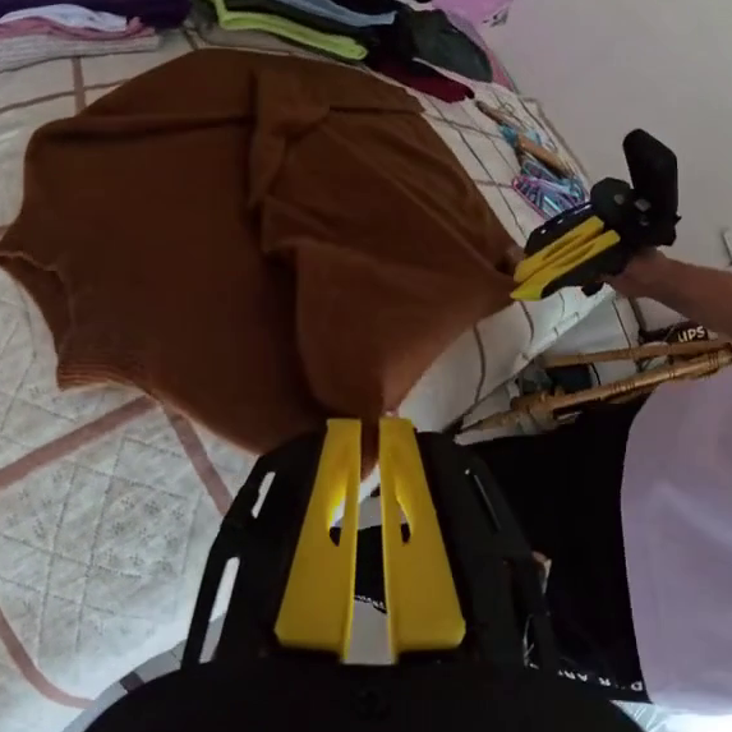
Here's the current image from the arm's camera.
Which has the larger depth value, the surface at (x=489, y=198) or the surface at (x=199, y=272)?
Answer:
the surface at (x=489, y=198)
In this picture, how far from the camera is the surface at (x=155, y=695), in inches?
Answer:
1.4 inches
which is nearer, the surface at (x=270, y=277) or the surface at (x=455, y=155)
Answer:
the surface at (x=270, y=277)
Quick one: depth of the surface at (x=130, y=229), in inches?
Answer:
8.6 inches
What's the straight distance from the surface at (x=199, y=272) over to the surface at (x=130, y=229), in inches?
Answer:
2.5 inches
From the camera, how far is the surface at (x=240, y=285), in inches?
Answer:
9.6 inches
Calculate the distance from the surface at (x=455, y=155) to the surface at (x=270, y=277). Use inches.
Answer:
18.8 inches
